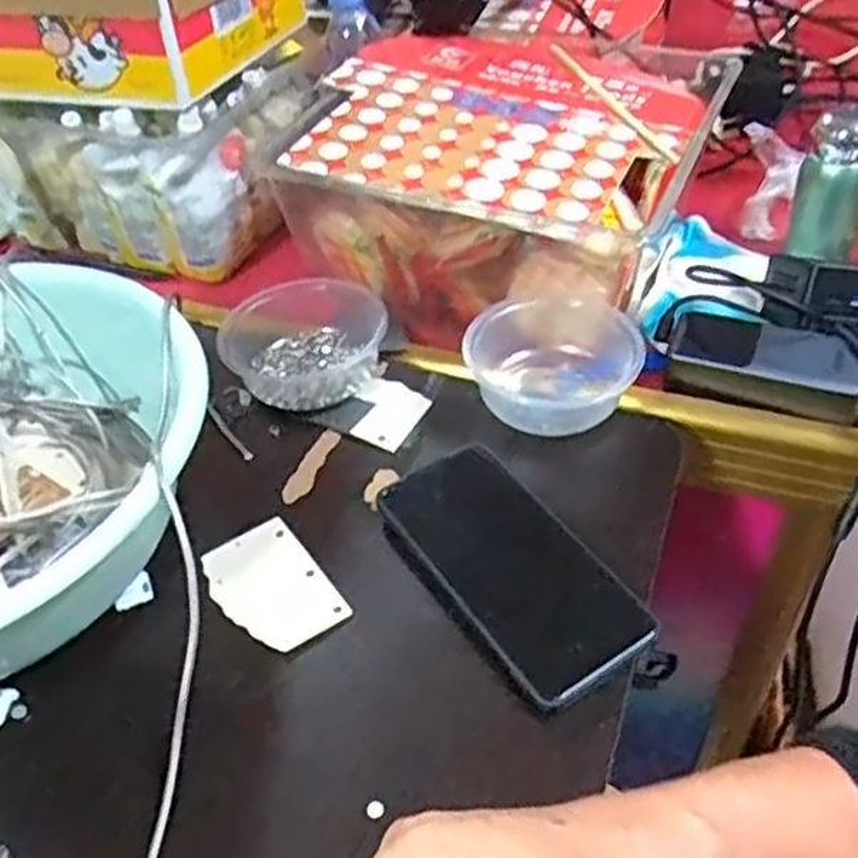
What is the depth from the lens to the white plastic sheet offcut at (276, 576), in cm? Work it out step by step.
Opposite edges: (230, 540), (308, 642)
Real size across the line of sight ≈ 7.1 cm
Size in pixels = sqrt((308 - 230)^2 + (642 - 540)^2) = 128 px
Focal length ≈ 870 px
Depth = focal length * real size / size in pixels = 870 * 7.1 / 128 = 48.3 cm
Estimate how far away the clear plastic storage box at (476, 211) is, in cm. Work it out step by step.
Opposite edges: (268, 156), (693, 171)
Real size across the line of sight ≈ 35.1 cm
Size in pixels = sqrt((693 - 268)^2 + (171 - 156)^2) = 425 px
Depth = focal length * real size / size in pixels = 870 * 35.1 / 425 = 71.9 cm
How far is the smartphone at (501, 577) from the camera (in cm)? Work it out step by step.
Opposite edges: (423, 467), (606, 677)
Real size across the line of sight ≈ 15.3 cm
Size in pixels = sqrt((606 - 423)^2 + (677 - 467)^2) = 279 px
Depth = focal length * real size / size in pixels = 870 * 15.3 / 279 = 47.7 cm
